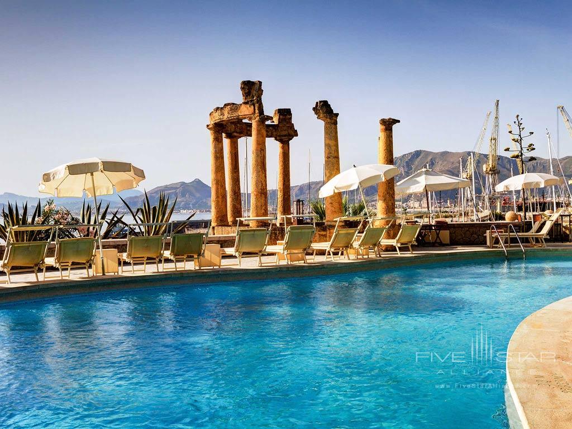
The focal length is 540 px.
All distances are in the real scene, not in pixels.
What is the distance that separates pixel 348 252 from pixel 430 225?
4.74m

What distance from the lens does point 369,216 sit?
47.1 ft

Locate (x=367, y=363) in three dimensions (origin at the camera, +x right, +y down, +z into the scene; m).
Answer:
(0.81, 1.48, 5.31)

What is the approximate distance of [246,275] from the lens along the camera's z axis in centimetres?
1098

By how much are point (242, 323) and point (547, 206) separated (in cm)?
6980

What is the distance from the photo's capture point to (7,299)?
8.70 meters

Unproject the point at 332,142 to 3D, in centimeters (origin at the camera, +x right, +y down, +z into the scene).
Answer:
(136, -209, 1568)

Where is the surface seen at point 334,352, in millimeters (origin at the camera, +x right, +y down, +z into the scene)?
(515, 1473, 5723)

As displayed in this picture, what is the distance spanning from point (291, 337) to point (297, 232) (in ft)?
17.6

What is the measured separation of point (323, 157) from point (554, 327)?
11.5 metres

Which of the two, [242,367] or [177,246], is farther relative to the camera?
[177,246]

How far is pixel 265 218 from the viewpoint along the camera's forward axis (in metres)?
11.5

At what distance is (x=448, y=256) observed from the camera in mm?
13969

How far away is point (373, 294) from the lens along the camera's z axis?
9.30 meters

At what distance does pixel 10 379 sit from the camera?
506cm

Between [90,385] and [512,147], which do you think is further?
[512,147]

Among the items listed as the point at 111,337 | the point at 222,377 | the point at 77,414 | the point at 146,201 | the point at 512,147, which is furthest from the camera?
the point at 512,147

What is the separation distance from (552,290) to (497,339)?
3.93m

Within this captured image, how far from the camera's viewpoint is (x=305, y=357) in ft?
18.3

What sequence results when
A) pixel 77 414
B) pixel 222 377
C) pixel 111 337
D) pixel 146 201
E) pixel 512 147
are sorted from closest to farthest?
pixel 77 414 < pixel 222 377 < pixel 111 337 < pixel 146 201 < pixel 512 147

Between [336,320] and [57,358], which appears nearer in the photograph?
[57,358]

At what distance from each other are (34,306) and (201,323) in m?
3.17

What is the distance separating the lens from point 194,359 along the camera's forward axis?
5578 millimetres
